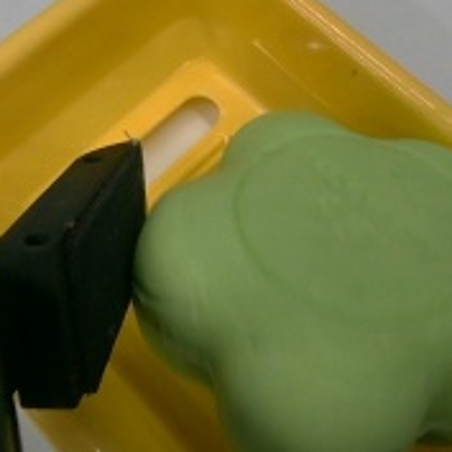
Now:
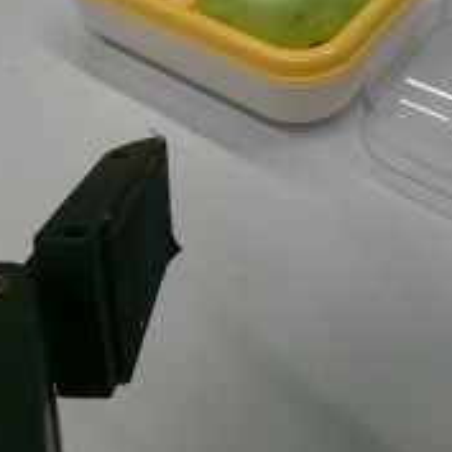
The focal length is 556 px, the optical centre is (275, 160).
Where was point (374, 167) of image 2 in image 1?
out of view
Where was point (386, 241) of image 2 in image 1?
out of view
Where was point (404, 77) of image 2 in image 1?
out of view
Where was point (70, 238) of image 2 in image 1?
on the gripper
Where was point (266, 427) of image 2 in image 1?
out of view
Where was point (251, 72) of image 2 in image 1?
out of view
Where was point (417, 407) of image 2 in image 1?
out of view
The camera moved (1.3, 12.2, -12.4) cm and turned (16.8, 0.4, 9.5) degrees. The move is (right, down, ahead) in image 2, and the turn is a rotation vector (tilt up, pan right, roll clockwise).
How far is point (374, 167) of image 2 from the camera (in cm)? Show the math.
Match in image 1: out of view, so can't triangulate
Depth: about 19.2 cm
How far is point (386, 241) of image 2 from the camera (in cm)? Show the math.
Match in image 1: out of view, so can't triangulate
Depth: about 17.4 cm
